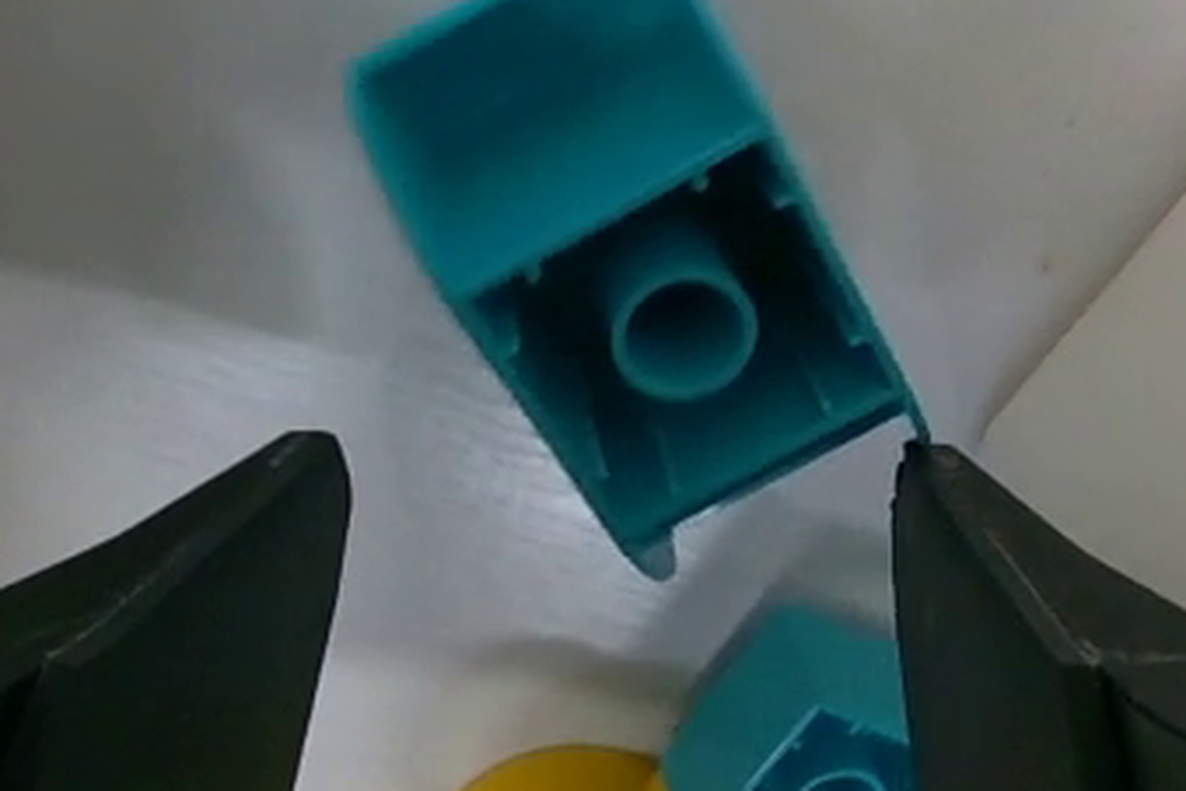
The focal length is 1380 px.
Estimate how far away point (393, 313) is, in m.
0.16
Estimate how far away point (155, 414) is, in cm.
16.3
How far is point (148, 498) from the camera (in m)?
0.17
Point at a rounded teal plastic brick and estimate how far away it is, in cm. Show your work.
Pixel: (586, 166)
Edges: (473, 340), (789, 159)
Apparent size = √((789 - 473)² + (340 - 159)²) = 364 px
Physical size ≈ 3.3 cm
Depth = focal length · physical size / apparent size = 1380 · 3.3 / 364 = 12.5 cm
